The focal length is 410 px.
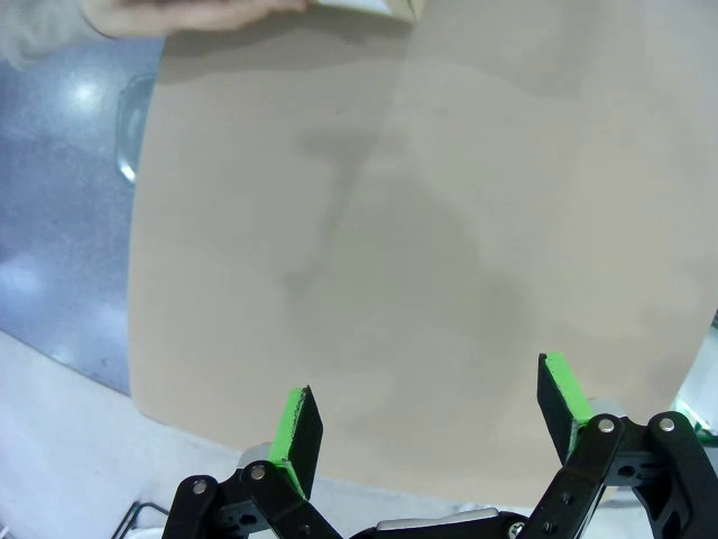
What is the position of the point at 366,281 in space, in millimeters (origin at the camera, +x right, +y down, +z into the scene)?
(5, 4, 339)

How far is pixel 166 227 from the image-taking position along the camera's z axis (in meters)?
0.337

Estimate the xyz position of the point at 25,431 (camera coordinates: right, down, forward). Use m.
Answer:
(-2.028, 0.942, 1.725)

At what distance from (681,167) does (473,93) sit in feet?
0.705

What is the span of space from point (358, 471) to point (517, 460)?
17.4 centimetres

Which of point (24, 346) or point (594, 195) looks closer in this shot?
point (594, 195)

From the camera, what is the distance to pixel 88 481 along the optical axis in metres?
1.757

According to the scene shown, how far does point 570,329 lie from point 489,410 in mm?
110

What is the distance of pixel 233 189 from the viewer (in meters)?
0.323

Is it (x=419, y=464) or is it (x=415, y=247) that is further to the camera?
(x=419, y=464)

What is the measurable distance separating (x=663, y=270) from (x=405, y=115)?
0.930 feet

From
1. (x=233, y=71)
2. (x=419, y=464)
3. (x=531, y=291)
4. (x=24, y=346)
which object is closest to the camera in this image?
(x=233, y=71)

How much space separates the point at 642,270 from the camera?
0.317 meters

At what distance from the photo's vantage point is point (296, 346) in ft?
1.187

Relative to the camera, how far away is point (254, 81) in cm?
29.5

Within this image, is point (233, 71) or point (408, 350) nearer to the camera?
point (233, 71)

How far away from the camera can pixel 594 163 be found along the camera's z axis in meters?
0.294

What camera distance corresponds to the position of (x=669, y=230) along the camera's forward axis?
30.4 cm

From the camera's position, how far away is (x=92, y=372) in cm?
151.6

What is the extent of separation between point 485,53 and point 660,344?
33.1 cm

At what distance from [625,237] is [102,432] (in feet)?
7.063

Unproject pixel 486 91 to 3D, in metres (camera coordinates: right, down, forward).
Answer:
(0.099, -0.144, 0.286)

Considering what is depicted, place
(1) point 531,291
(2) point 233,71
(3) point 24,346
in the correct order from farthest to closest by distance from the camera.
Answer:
(3) point 24,346 → (1) point 531,291 → (2) point 233,71
